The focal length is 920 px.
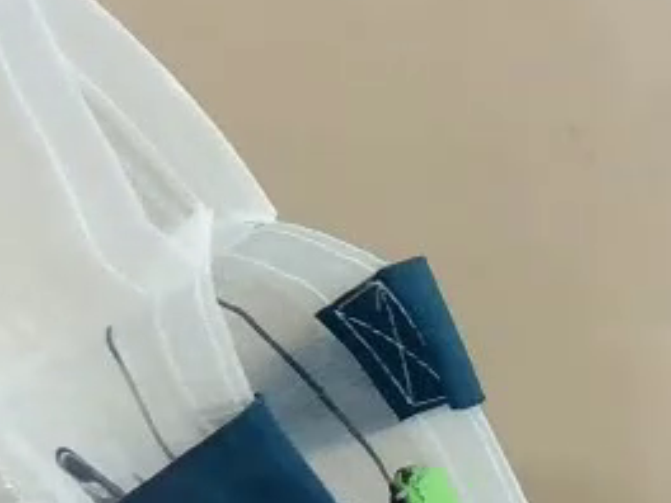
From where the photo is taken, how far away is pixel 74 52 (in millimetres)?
192

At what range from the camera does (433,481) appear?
13.6 centimetres

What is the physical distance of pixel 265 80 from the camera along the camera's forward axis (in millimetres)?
512

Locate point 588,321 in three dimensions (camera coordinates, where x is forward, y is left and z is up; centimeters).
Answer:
(58.2, -16.5, -4.4)

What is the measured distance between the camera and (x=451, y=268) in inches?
21.17

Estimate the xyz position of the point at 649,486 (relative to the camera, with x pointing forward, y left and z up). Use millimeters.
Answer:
(571, -210, -151)

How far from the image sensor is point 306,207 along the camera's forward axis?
502 millimetres

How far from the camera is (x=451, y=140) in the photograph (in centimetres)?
56.7

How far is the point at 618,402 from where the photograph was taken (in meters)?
0.576

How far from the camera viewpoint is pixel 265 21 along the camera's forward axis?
0.523m

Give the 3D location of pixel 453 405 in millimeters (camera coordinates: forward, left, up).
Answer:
(226, -30, -38)

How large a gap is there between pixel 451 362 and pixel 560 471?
351 mm

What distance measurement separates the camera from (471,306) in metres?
0.538

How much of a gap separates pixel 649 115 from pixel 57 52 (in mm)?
578
